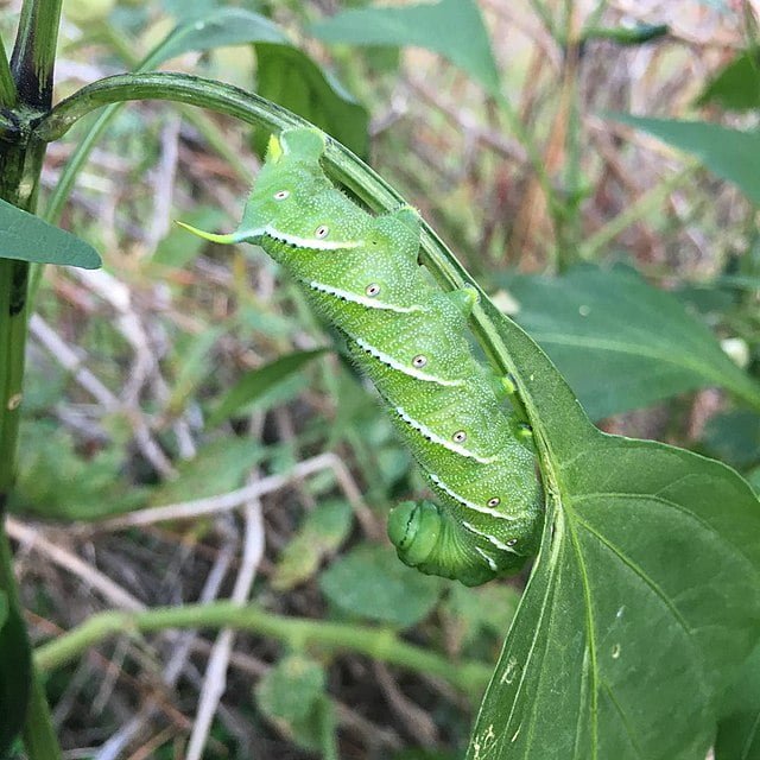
Prompt: How far is the thin stem at (266, 627) from where the picture was taken? Answer in a sentence.
Response: The thin stem at (266, 627) sits about 27.2 cm away.

